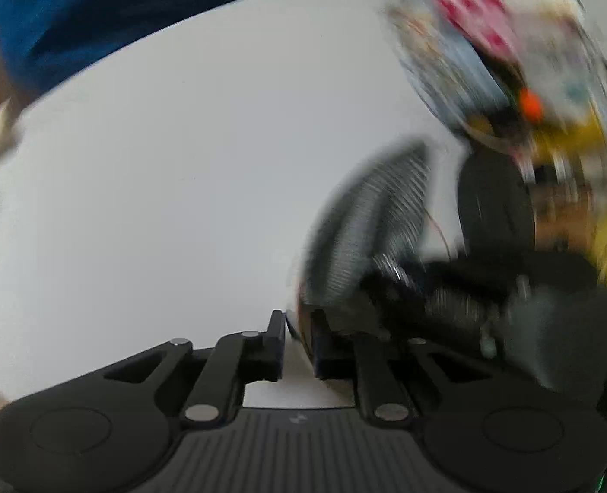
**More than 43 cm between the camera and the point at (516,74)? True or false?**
False

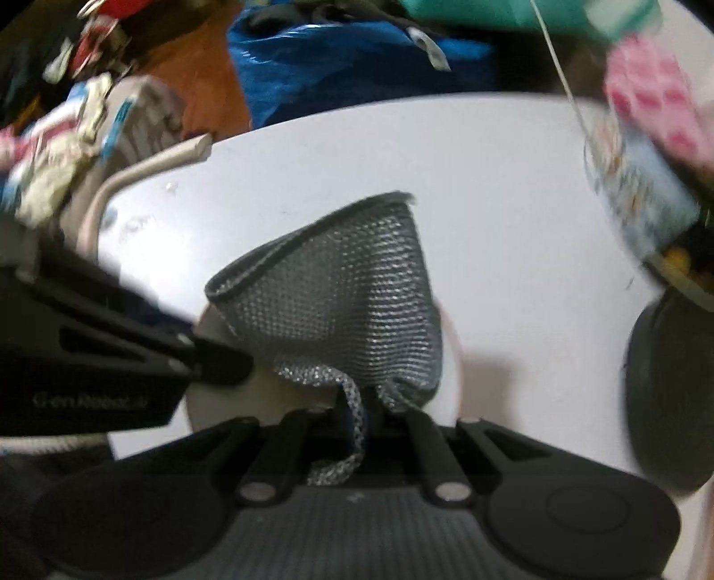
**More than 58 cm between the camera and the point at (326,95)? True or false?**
False

